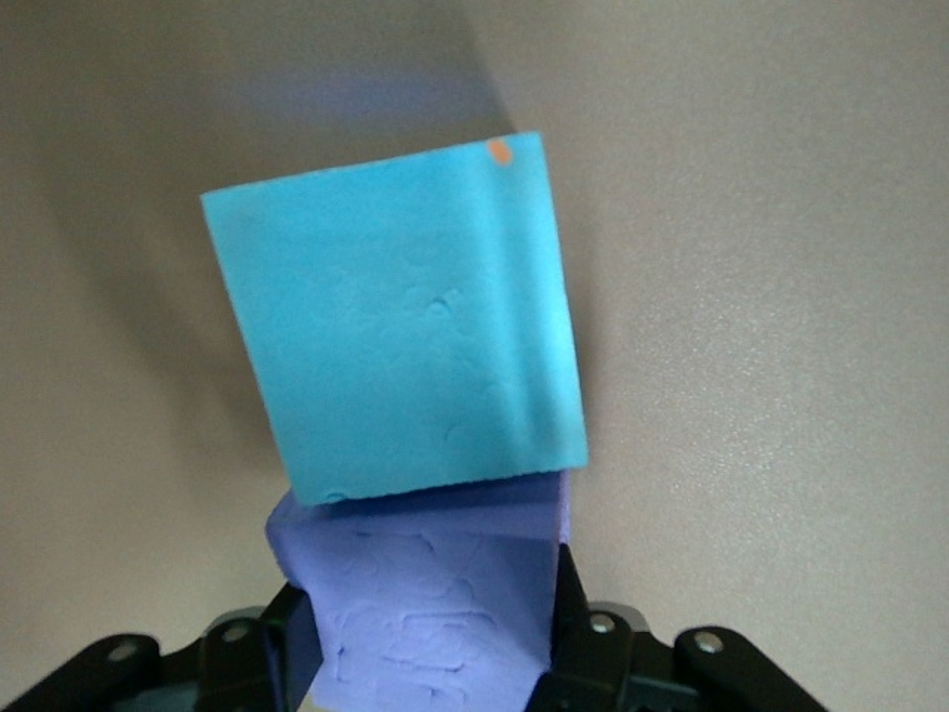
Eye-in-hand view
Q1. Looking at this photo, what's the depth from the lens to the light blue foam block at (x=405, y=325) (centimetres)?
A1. The light blue foam block at (x=405, y=325) sits 10.1 centimetres from the camera.

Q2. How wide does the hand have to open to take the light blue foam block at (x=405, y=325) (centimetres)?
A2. Edge to edge, the light blue foam block at (x=405, y=325) spans 5.7 centimetres.

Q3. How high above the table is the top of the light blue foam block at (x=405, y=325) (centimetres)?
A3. Measured up from the table, the highest point of the light blue foam block at (x=405, y=325) is at 6.5 centimetres.

